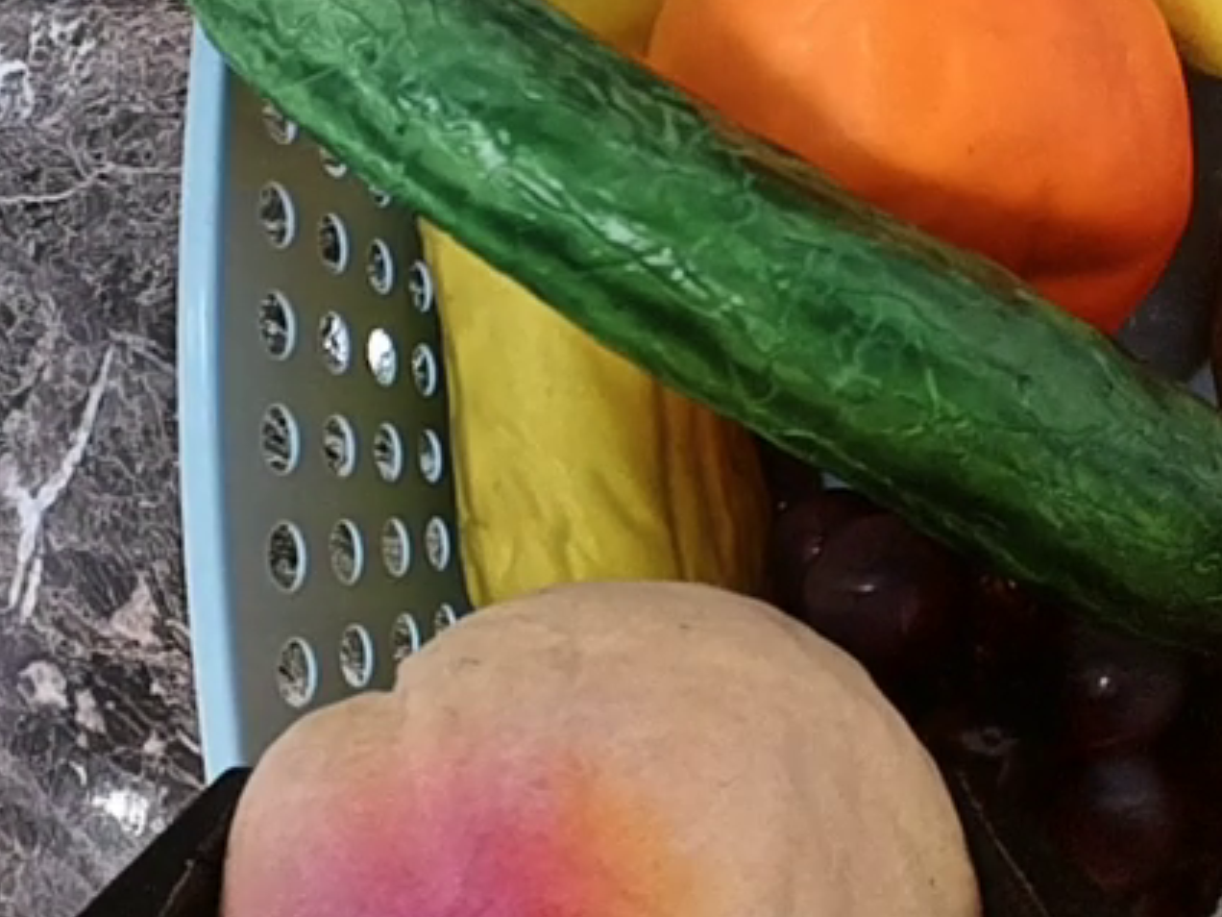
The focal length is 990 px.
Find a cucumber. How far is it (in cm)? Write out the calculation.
Pixel: (716, 275)
Opposite edges: (646, 367), (776, 152)
Size in the image = sqrt((776 - 646)^2 + (367 - 152)^2) = 251 px
Actual size: about 2.5 cm
Depth = focal length * actual size / size in the image = 990 * 2.5 / 251 = 9.9 cm
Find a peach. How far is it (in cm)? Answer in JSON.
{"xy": [598, 820], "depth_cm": 6.1}
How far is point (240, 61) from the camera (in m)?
0.101
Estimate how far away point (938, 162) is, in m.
0.101
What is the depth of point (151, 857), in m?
0.073
